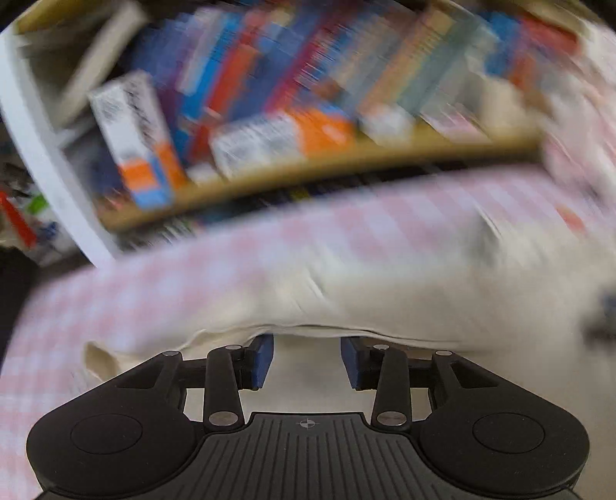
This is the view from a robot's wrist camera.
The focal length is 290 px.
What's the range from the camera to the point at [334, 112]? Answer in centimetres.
about 31.2 centimetres

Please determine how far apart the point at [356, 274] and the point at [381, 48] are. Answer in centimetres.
about 27.4 centimetres

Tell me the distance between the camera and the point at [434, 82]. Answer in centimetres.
about 29.8 centimetres

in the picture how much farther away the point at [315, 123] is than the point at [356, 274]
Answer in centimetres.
about 5.8 centimetres

